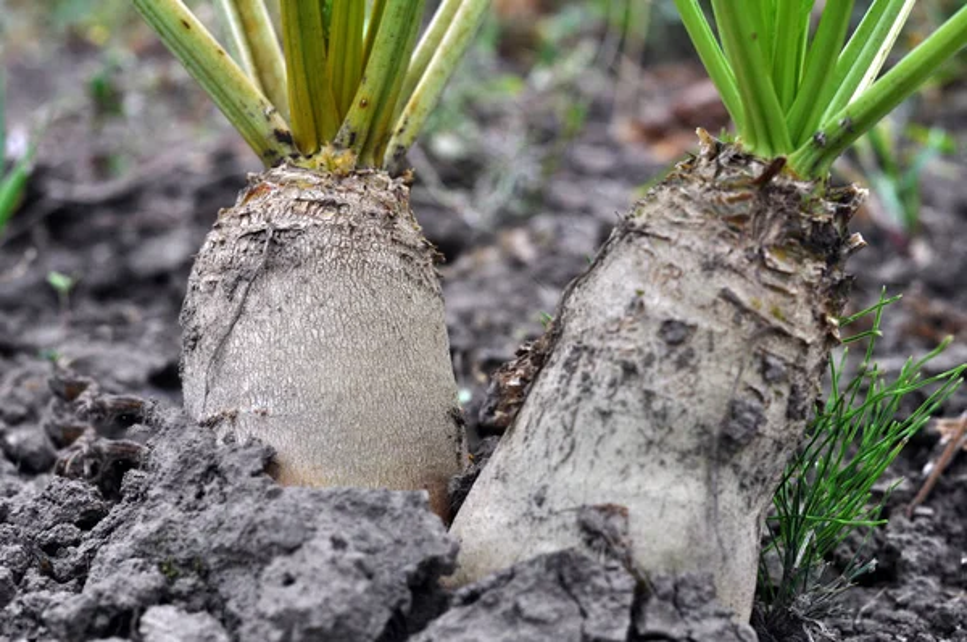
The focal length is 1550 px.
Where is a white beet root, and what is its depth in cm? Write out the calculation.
Position in the image: (674, 381)
Opposite edges: (477, 578), (800, 184)
Apparent size = √((800 - 477)² + (578 - 184)²) = 509 px
Physical size ≈ 16.8 cm
Depth = focal length × physical size / apparent size = 1550 × 16.8 / 509 = 51.2 cm
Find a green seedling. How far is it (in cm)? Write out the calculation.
Position in the image: (843, 471)
Opposite edges: (772, 620), (898, 297)
Apparent size = √((898 - 772)² + (620 - 297)²) = 347 px
Physical size ≈ 12.8 cm
Depth = focal length × physical size / apparent size = 1550 × 12.8 / 347 = 57.2 cm
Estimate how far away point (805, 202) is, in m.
0.521
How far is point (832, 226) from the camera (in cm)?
52.1
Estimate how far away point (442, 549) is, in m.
0.497
